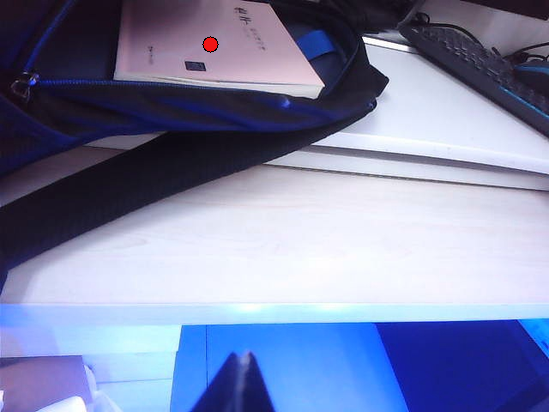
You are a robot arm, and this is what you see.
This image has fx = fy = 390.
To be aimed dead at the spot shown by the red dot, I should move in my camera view up.
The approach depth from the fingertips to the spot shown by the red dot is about 29.8 centimetres.
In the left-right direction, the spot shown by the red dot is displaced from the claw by 5.5 centimetres to the left.
